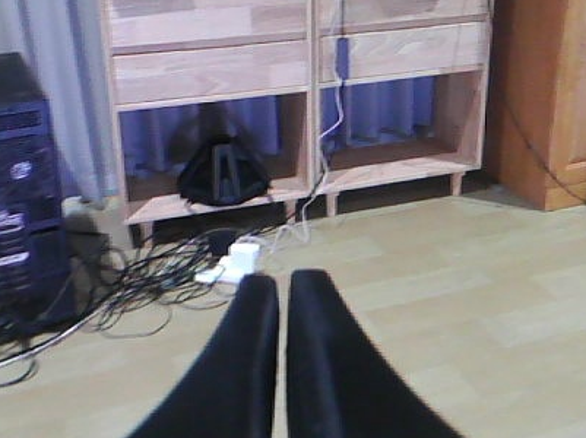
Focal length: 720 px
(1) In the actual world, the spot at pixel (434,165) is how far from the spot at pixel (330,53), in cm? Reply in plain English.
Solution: The Euclidean distance from the spot at pixel (434,165) to the spot at pixel (330,53) measures 57.8 cm.
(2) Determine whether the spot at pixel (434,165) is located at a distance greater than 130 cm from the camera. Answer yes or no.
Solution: Yes
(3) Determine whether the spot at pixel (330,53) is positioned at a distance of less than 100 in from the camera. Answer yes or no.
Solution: Yes
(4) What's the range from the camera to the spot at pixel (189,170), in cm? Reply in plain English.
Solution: The spot at pixel (189,170) lies at roughly 217.3 cm from the camera.
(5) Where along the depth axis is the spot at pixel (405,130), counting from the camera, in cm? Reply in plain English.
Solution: The depth of the spot at pixel (405,130) is 262.5 cm.
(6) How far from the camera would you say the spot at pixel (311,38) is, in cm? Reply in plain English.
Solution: The spot at pixel (311,38) lies at roughly 200.6 cm from the camera.
